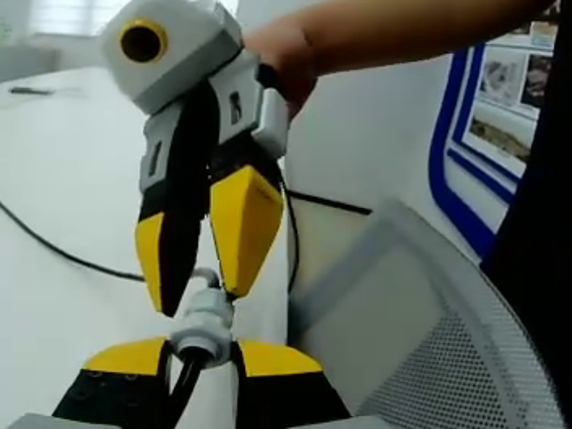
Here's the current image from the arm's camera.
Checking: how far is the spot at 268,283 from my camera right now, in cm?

42.1 cm

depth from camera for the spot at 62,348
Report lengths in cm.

23.9 cm

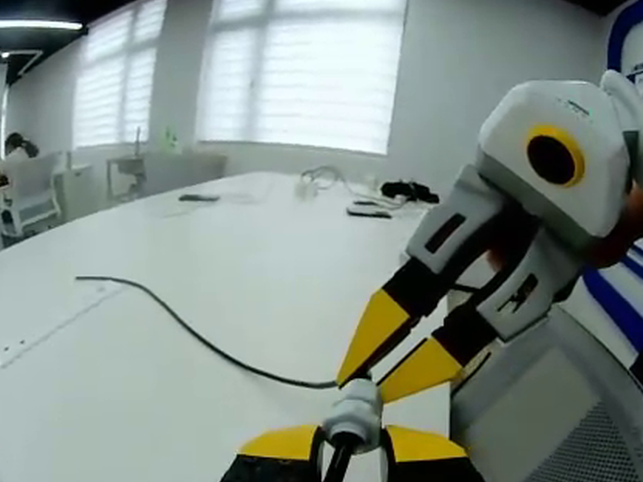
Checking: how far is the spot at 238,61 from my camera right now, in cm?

256.8 cm

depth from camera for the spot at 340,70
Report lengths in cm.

232.0 cm

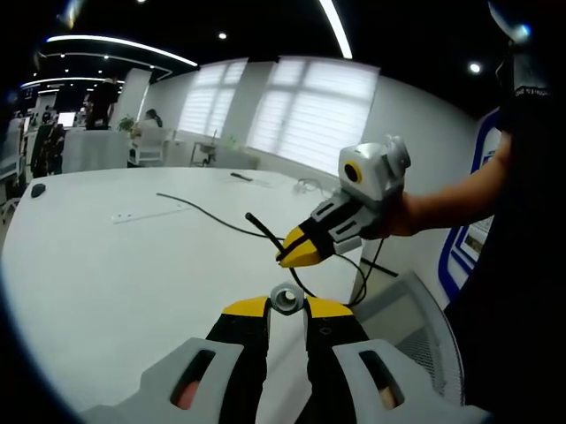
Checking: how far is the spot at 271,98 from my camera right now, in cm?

270.9 cm

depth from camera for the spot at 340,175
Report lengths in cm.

23.2 cm

